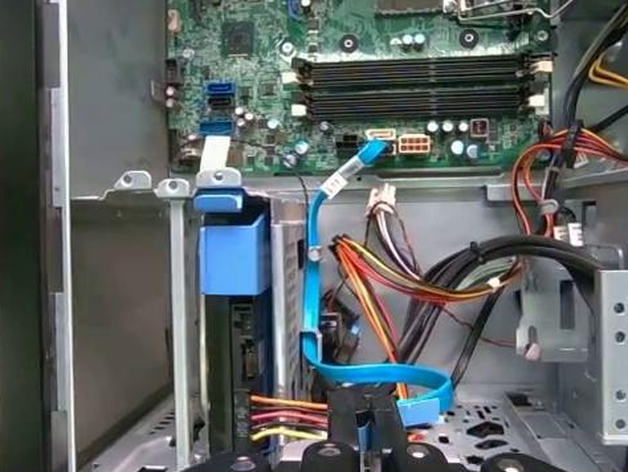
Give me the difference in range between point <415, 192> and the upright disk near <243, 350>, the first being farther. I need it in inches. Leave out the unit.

5.2

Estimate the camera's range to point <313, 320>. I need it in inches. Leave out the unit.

10.7

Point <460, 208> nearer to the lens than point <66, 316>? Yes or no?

no

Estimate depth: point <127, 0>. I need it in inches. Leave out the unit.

11.8

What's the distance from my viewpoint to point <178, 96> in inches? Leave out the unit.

13.4

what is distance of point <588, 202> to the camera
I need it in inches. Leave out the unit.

10.9

